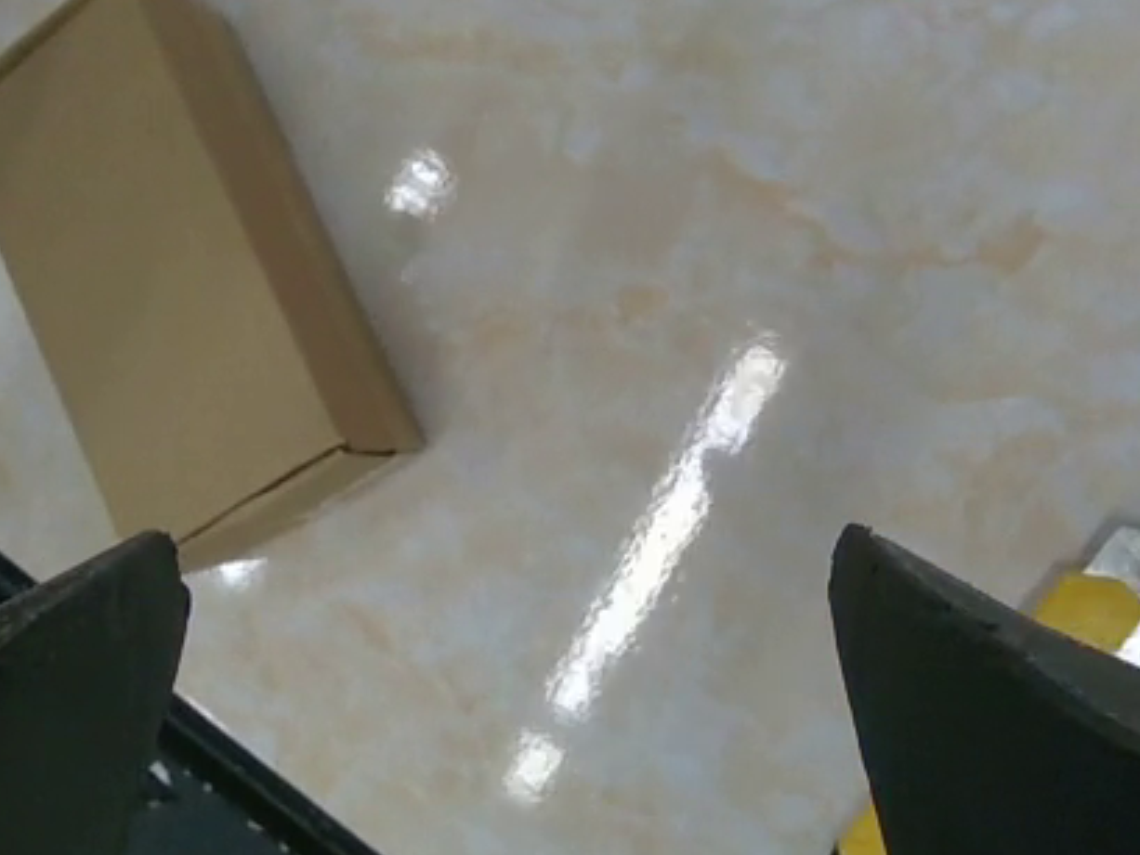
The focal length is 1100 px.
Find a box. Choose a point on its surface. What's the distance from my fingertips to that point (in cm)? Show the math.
Where the fingertips would meet: at (507, 561), depth ≈ 14.9 cm
Box: at (229, 388), depth ≈ 33.6 cm
Forward = object depth - fingertip depth = 33.6 - 14.9 = 18.7 cm
Right of the fingertips ≈ -9.0 cm
Down from the fingertips ≈ -2.8 cm
Straight-line distance = √(forward² + right² + down²) = √(18.7² + (-9.0)² + (-2.8)²) = 20.9 cm
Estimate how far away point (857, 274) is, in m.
0.329
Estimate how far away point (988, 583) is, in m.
0.317
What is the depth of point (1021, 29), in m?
0.314
